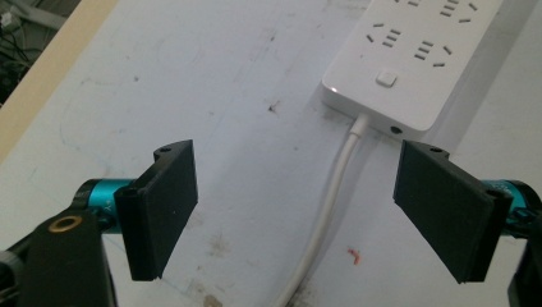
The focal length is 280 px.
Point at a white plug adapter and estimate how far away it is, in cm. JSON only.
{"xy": [391, 76], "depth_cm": 20.3}
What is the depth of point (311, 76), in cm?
25.2
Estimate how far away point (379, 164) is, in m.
0.217
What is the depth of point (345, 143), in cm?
21.6
